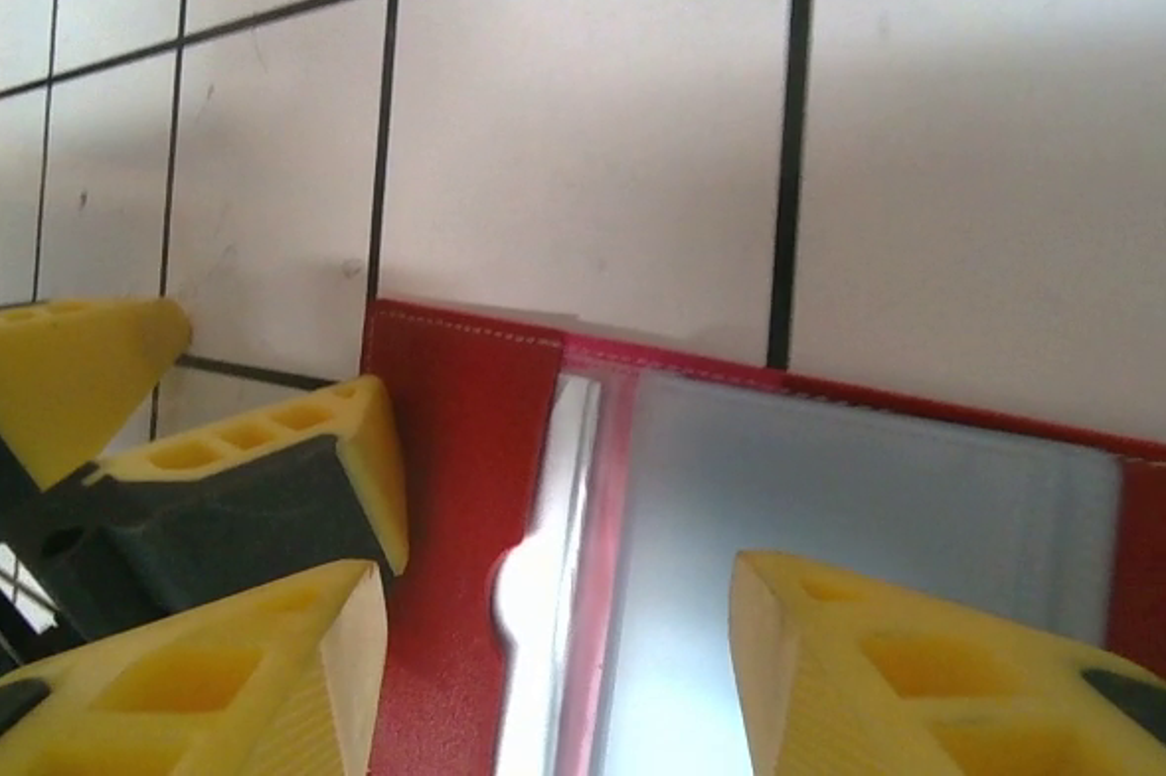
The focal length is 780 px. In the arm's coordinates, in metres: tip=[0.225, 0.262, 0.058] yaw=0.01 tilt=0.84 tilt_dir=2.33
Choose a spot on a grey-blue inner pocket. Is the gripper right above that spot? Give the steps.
Grey-blue inner pocket: at (854, 480)
Going straight down, the gripper lands at: (723, 539)
Offset right in the image ≈ 0.022 m
Offset up in the image ≈ 0.011 m
Image right, in the arm's axes = (cos(yaw), sin(yaw)) = (cos(0.01), sin(0.01)) = (1.000, 0.010)
Image up, in the arm's axes = (-sin(yaw), cos(yaw)) = (-0.010, 1.000)
Move = offset right · image right + offset up · image up = 0.022 · (1.000, 0.010) + 0.011 · (-0.010, 1.000) = (0.022, 0.011) m
Goal = tip + move = (0.225, 0.262) + (0.022, 0.011) = (0.247, 0.273) m
Distance to move = √(0.022² + 0.011²) = 0.025 m
Lined up (within 0.02 m)? 0.025 ≥ 0.02, so no
